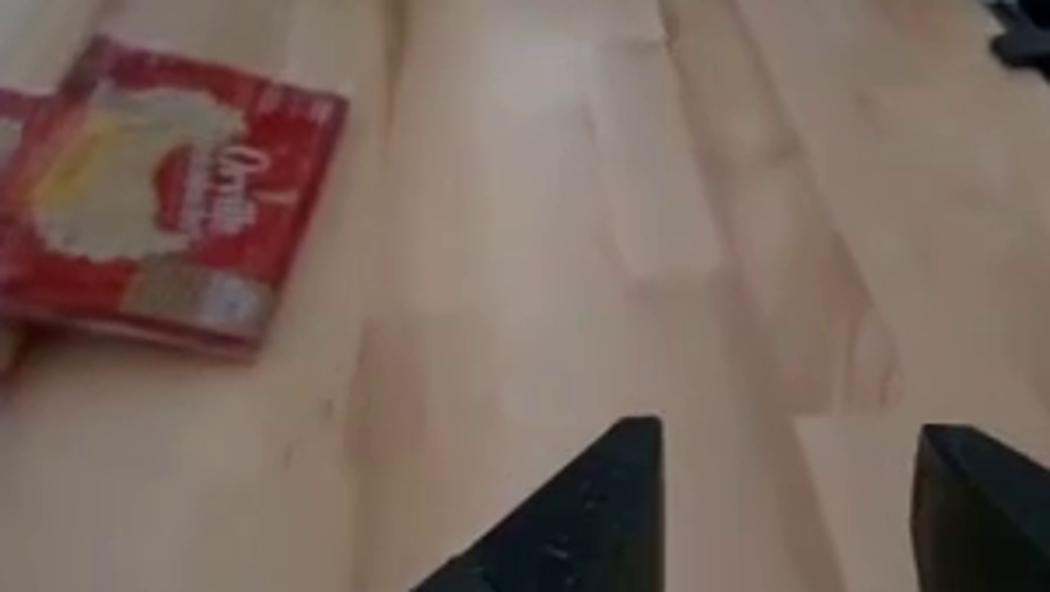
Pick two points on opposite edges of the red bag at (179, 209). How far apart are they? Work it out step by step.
Real size ≈ 10.7 cm
Edges: (11, 164), (298, 241)
Apparent size = sqrt((298 - 11)^2 + (241 - 164)^2) = 297 px
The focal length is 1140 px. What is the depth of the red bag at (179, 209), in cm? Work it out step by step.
Depth = focal length * real size / apparent size = 1140 * 10.7 / 297 = 41.1 cm
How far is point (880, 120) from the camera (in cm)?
53.3
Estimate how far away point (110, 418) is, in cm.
33.8
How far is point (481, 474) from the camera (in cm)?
33.8
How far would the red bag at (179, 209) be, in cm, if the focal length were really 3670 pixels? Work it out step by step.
Depth = focal length * real size / apparent size = 3670 * 10.7 / 297 = 132.2 cm
